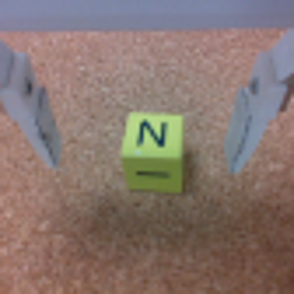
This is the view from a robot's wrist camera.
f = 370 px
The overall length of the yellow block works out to 48 mm.
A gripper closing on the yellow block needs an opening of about 32 mm.
